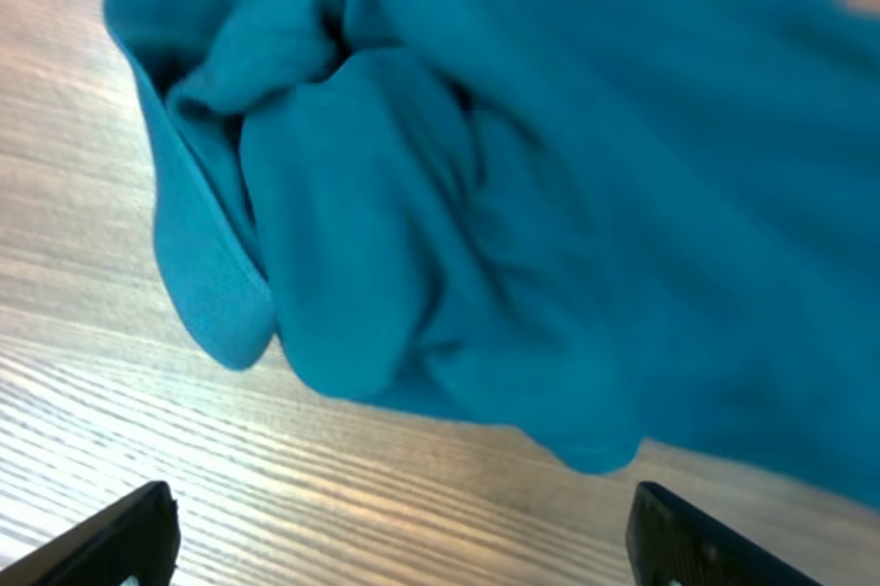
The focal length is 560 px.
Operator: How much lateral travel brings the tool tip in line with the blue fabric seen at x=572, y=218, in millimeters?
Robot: 73 millimeters to the right.
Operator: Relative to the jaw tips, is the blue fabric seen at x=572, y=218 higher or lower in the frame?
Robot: Higher.
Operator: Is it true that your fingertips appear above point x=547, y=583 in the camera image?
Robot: Yes.
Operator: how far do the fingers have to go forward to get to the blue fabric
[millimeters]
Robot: Approx. 168 millimeters.
